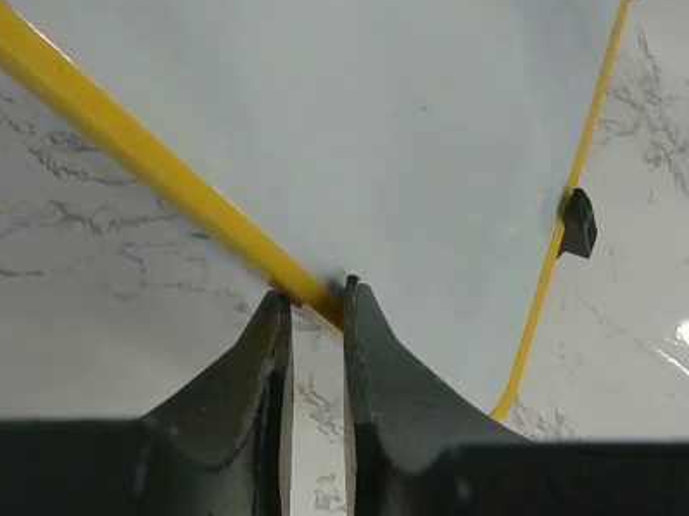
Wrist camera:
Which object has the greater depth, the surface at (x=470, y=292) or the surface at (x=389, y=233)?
the surface at (x=470, y=292)

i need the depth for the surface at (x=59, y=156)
21.9 cm

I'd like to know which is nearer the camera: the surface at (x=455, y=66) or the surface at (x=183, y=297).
the surface at (x=455, y=66)

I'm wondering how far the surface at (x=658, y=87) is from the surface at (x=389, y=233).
22.8 cm

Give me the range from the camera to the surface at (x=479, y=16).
18.9 cm

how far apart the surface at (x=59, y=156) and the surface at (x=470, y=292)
13.9 cm

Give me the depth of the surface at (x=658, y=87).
32.8 cm

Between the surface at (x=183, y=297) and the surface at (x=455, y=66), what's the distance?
11.6 cm

